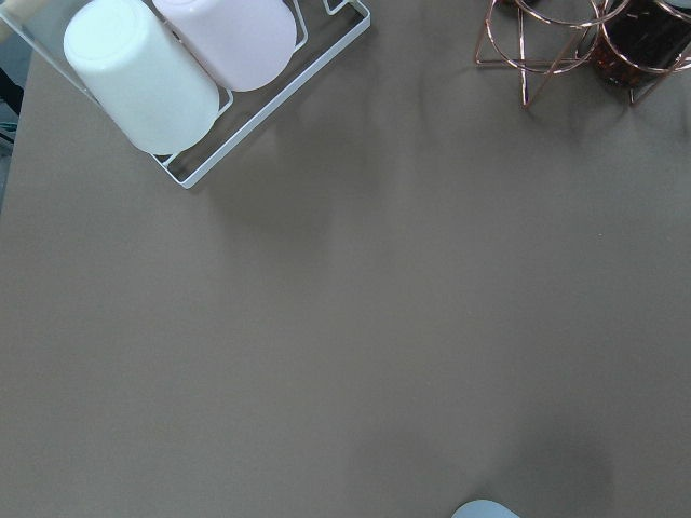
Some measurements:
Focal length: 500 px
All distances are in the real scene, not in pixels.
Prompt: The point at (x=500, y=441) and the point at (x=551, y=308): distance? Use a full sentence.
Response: The segment joining the point at (x=500, y=441) and the point at (x=551, y=308) has a length of 11.3 centimeters.

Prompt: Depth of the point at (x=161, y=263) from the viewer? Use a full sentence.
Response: The estimated depth of the point at (x=161, y=263) from the camera is 43.2 centimeters.

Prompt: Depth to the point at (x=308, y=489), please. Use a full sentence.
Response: The camera is separated from the point at (x=308, y=489) by 39.5 centimeters.

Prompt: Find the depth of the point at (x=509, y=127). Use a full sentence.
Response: From where the picture was taken, the point at (x=509, y=127) is about 42.9 centimeters away.

